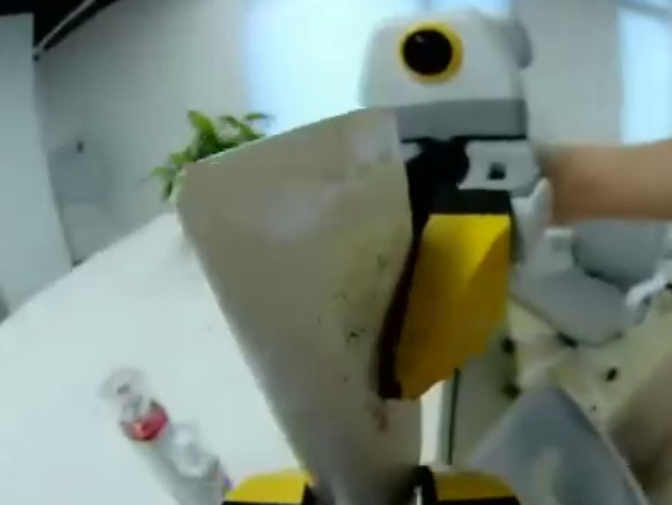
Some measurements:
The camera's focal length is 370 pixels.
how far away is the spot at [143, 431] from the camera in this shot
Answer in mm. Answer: around 234 mm
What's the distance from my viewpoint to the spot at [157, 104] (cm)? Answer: around 228.7 cm
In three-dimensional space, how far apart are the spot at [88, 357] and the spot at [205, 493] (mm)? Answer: around 464 mm
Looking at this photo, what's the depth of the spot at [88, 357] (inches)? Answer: around 21.6 in
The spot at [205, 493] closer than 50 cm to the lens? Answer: yes
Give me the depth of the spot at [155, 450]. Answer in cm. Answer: around 23.7 cm
